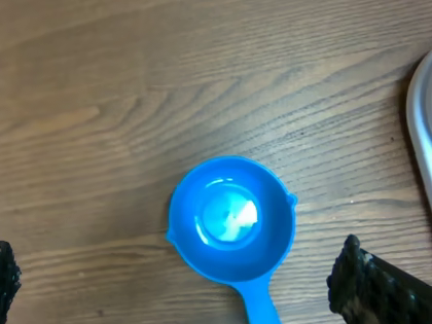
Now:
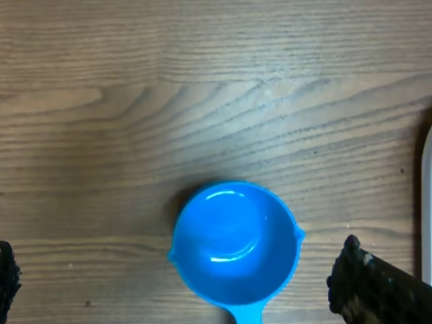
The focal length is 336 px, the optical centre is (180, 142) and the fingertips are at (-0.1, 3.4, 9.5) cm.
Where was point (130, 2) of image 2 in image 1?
[117, 33]
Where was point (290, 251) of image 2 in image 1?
[286, 219]
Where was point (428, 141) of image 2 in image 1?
[408, 107]
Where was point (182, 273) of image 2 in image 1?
[181, 252]
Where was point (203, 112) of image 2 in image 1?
[191, 112]
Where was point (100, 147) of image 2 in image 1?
[101, 156]
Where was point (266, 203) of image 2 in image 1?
[256, 174]
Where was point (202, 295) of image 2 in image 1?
[204, 273]
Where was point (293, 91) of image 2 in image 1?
[270, 81]
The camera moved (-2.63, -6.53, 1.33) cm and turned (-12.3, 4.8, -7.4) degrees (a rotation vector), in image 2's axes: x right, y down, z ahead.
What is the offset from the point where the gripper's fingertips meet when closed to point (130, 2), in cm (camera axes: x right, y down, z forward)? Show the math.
Same point in image 1: (117, 33)
Lens distortion: small
Corrected for the turn = (117, 33) rotated by (12.3, -4.8, 7.4) degrees = (101, -68)
Shift in y = -68 - 2 = -70 px
Pixels from centre = -68 - 142 = -210 px
Depth = (focal length · move down - pixels from centre · move ahead) / shift = (336 · (-6.53) - (-210) · 1.33) / (-70) = (-2194.08 - (-279.3)) / (-70) = -1914.78 / (-70) = 27.4 cm
Right of the camera = (x - centre x) · depth / focal length = (130 - 180) · 27.4 / 336 = -4.1 cm
Down from the camera = (y - centre y) · depth / focal length = (2 - 142) · 27.4 / 336 = -11.4 cm
Offset = (right, down, depth) - fingertips = (-4.1, -11.4, 27.4) - (-0.1, 3.4, 9.5) = (-4.0, -14.8, 17.9) cm
Between the fingers? no
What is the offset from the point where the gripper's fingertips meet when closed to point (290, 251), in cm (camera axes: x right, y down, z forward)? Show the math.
Same point in image 1: (286, 219)
Lens distortion: small
Corrected for the turn = (286, 219) rotated by (12.3, -4.8, 7.4) degrees = (248, 155)
Shift in y = 155 - 251 = -96 px
Pixels from centre = 155 - 142 = 13 px
Depth = (focal length · move down - pixels from centre · move ahead) / shift = (336 · (-6.53) - 13 · 1.33) / (-96) = (-2194.08 - 17.29) / (-96) = -2211.37 / (-96) = 23.0 cm
Right of the camera = (x - centre x) · depth / focal length = (290 - 180) · 23.0 / 336 = 7.5 cm
Down from the camera = (y - centre y) · depth / focal length = (251 - 142) · 23.0 / 336 = 7.5 cm
Offset = (right, down, depth) - fingertips = (7.5, 7.5, 23.0) - (-0.1, 3.4, 9.5) = (7.6, 4.1, 13.5) cm
Between the fingers? no
